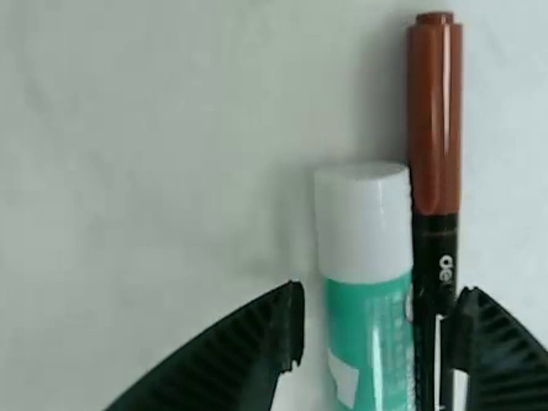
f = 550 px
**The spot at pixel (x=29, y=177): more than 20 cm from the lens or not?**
no

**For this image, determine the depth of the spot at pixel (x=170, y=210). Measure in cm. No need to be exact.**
15 cm

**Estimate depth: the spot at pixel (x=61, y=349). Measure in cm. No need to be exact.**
16 cm

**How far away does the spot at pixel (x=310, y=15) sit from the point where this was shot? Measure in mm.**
140 mm

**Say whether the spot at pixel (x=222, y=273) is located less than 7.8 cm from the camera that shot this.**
no

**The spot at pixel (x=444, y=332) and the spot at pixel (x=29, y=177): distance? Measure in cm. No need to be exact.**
11 cm

